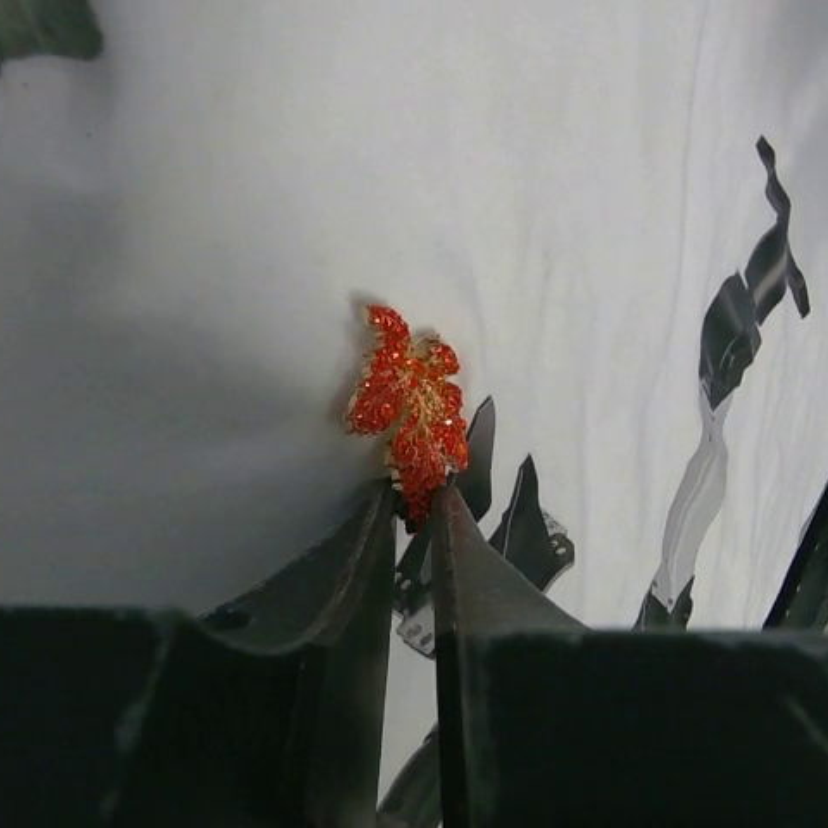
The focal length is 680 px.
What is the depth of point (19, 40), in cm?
9.3
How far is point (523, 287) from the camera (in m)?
0.180
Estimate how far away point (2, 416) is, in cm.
10.1
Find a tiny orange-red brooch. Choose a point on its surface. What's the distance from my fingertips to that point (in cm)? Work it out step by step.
Where the fingertips would meet: pixel (415, 498), depth ≈ 14.9 cm
Tiny orange-red brooch: pixel (404, 392), depth ≈ 14.4 cm
Forward = object depth - fingertip depth = 14.4 - 14.9 = -0.5 cm
Right of the fingertips ≈ -0.2 cm
Down from the fingertips ≈ -2.3 cm
Straight-line distance = sqrt(forward^2 + right^2 + down^2) = sqrt((-0.5)^2 + (-0.2)^2 + (-2.3)^2) = 2.4 cm
